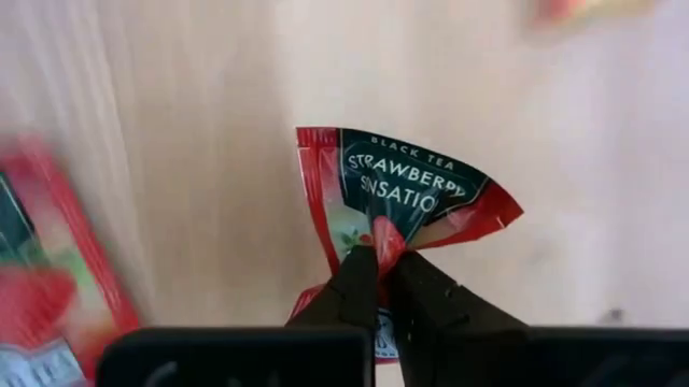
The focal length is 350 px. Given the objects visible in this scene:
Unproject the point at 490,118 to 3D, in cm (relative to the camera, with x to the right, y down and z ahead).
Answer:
(6.0, -3.2, 14.5)

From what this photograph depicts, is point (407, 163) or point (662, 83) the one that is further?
point (662, 83)

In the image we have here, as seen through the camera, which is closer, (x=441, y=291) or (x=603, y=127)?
(x=441, y=291)

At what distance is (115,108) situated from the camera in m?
0.10

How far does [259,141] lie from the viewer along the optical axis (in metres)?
0.12

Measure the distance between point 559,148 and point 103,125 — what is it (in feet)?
0.59

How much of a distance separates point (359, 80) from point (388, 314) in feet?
0.27

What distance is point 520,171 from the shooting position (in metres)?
0.15

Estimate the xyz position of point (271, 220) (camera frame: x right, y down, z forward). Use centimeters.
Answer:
(-2.6, 0.9, 12.1)

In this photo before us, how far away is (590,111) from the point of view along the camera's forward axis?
0.16m

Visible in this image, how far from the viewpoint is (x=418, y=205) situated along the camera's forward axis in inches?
3.68

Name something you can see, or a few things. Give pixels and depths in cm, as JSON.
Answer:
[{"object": "packet", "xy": [404, 188], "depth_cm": 9.4}]

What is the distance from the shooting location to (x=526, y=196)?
0.15m

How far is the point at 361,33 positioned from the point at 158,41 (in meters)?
0.07

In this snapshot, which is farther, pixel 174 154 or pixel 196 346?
pixel 174 154

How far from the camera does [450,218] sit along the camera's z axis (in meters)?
0.10

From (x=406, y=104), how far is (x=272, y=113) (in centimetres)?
5.1

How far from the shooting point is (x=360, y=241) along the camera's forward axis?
0.10 meters
